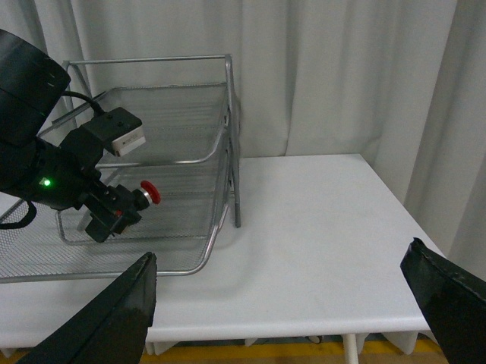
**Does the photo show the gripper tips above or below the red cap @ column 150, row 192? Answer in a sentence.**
The gripper tips appear below the red cap @ column 150, row 192 in the photo.

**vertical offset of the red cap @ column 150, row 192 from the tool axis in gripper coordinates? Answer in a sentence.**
The up/down move of the end effector in its own frame that lines it up with the red cap @ column 150, row 192 is 12.5 cm down.

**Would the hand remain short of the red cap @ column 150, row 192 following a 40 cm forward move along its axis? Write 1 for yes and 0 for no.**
0

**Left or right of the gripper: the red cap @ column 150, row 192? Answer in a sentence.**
To bring the tool in line with the red cap @ column 150, row 192, nudge it left.

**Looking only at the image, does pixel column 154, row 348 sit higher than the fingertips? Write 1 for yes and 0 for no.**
0.

